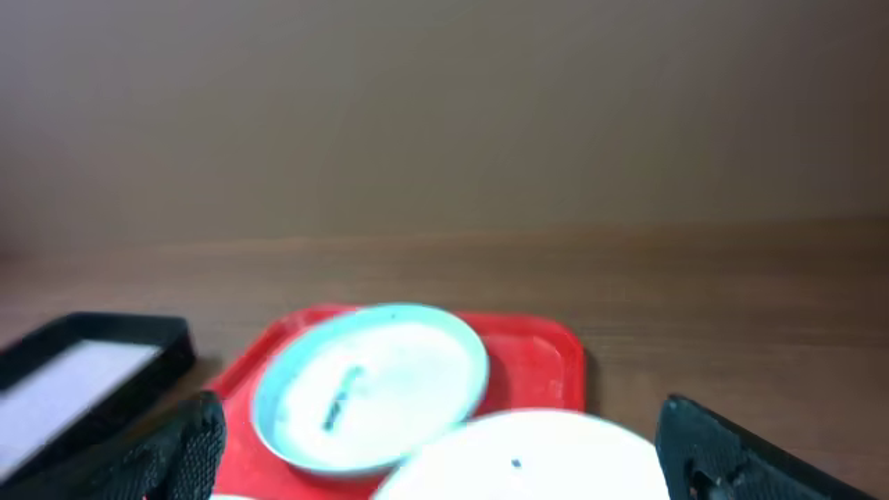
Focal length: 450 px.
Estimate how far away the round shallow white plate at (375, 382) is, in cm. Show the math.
Actual size ~ 18.6 cm
Edges: (270, 448), (466, 325)
Apparent size = sqrt((466 - 270)**2 + (448 - 325)**2) = 231 px
Distance from the camera = focal length * actual size / apparent size = 450 * 18.6 / 231 = 36.2 cm
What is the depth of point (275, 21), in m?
0.555
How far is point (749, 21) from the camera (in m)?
0.470
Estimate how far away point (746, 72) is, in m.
0.493
